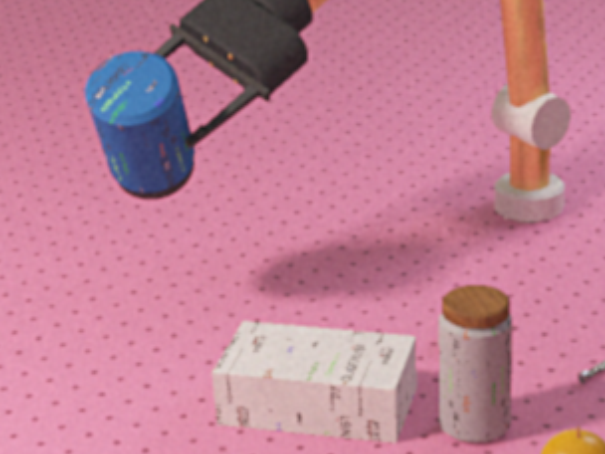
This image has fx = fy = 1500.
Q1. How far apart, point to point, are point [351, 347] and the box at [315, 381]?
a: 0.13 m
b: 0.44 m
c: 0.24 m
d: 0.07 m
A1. d: 0.07 m

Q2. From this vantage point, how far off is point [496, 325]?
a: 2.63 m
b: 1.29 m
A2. b: 1.29 m

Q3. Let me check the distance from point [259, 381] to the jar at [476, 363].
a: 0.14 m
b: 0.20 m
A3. b: 0.20 m

